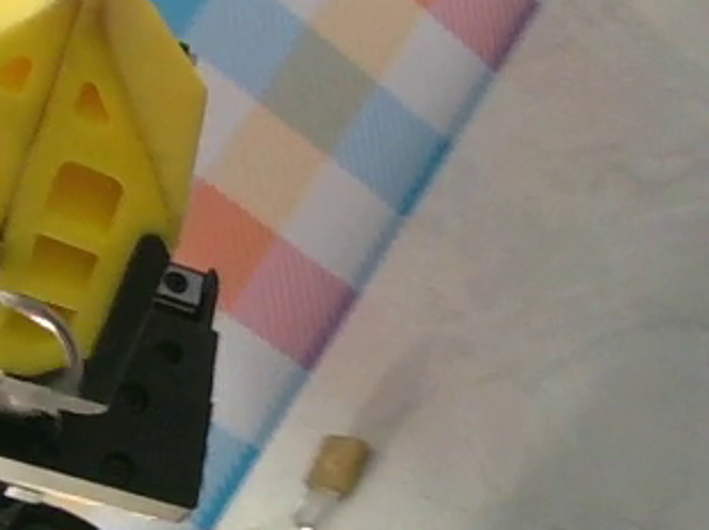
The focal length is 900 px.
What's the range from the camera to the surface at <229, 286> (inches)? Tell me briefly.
31.8 inches, roughly.
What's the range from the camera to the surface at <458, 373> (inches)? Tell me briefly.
24.1 inches, roughly.
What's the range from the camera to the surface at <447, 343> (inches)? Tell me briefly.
25.3 inches, roughly.
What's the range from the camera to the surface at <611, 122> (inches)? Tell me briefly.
25.6 inches, roughly.
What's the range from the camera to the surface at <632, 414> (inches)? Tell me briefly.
18.6 inches, roughly.
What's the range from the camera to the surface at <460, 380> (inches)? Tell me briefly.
23.8 inches, roughly.
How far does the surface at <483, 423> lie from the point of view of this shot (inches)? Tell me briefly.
Roughly 22.0 inches.
